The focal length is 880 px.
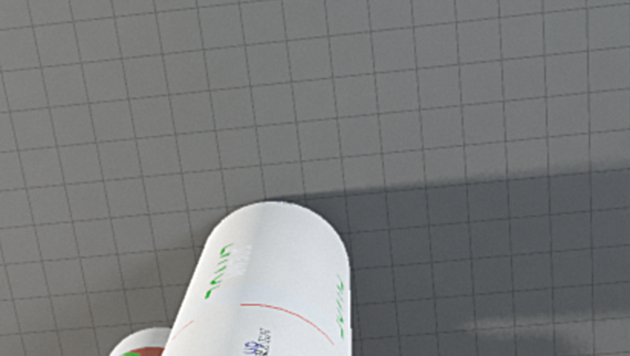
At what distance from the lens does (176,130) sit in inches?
12.10

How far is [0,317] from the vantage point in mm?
331

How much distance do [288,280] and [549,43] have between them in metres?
0.122

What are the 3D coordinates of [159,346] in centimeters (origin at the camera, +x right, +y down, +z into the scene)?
(-5.6, 6.0, 31.7)

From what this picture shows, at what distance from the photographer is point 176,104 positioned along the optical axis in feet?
1.000

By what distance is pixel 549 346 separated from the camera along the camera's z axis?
328 mm

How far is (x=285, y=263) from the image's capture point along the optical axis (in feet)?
0.849

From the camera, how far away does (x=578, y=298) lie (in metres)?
0.322

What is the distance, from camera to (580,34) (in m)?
0.294

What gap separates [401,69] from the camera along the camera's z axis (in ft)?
0.980

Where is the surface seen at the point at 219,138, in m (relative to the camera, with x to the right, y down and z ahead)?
(-0.033, -0.014, 0.308)

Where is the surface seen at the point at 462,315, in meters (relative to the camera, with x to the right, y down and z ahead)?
(0.054, 0.050, 0.326)

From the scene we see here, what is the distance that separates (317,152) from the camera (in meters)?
0.308
